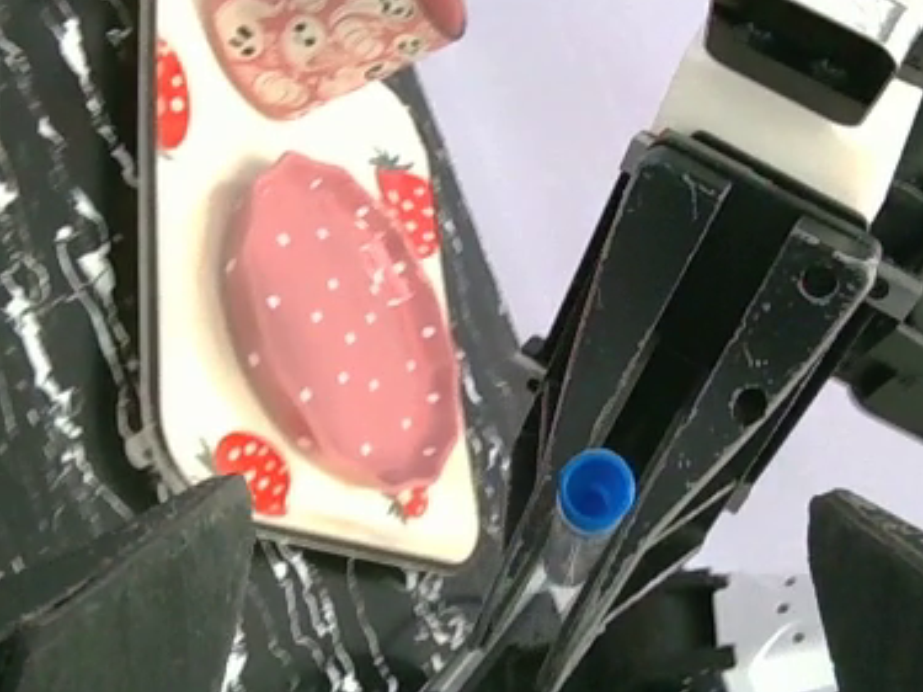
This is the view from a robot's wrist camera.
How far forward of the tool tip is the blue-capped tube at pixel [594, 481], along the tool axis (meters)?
~0.018 meters

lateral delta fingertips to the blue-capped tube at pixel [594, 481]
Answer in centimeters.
1.1 centimeters right

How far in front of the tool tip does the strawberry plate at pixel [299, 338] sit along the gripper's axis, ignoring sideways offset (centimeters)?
~25.5 centimeters

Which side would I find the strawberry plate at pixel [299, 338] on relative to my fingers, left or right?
left

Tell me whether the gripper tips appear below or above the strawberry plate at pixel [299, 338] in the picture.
below

